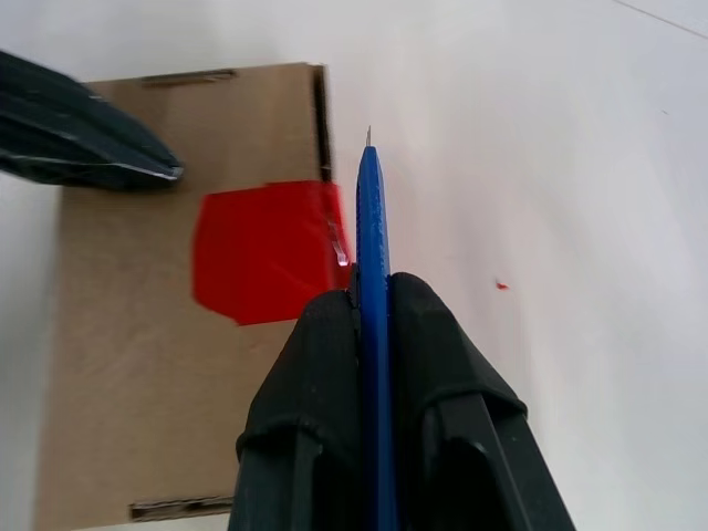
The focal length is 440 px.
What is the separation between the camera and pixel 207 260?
0.128 metres

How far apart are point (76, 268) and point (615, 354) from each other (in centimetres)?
20.4

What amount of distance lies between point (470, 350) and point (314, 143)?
0.324 feet

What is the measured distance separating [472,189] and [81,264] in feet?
0.525

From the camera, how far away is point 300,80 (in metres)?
0.151

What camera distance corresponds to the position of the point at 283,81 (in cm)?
15.2

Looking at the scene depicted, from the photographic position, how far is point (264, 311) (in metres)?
0.123

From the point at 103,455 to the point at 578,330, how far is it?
0.587 feet

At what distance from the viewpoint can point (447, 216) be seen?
0.648 feet

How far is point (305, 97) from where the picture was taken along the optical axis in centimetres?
14.9

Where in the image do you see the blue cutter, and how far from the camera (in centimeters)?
(370, 321), 7.4 centimeters

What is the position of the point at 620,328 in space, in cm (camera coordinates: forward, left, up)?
(18.3, -11.8, -2.7)

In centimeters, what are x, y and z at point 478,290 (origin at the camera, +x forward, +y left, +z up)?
(18.8, -5.8, -1.1)

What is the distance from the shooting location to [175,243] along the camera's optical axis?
0.426 ft

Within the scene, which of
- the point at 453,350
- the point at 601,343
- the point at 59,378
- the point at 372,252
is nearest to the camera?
the point at 453,350

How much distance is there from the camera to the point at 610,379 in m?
0.177

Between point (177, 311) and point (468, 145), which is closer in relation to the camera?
point (177, 311)

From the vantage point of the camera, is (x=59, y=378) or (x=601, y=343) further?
(x=601, y=343)
